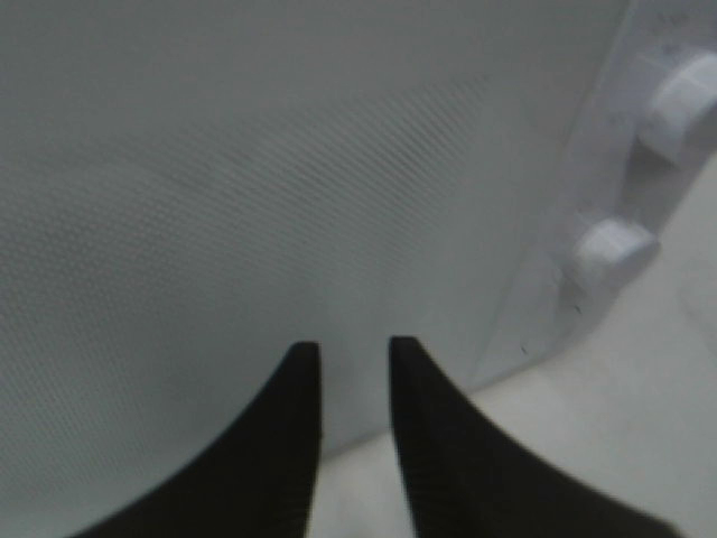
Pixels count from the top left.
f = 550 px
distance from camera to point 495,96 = 14.6 cm
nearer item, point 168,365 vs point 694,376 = Point 168,365
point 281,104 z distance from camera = 11.9 cm
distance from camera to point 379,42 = 12.1 cm
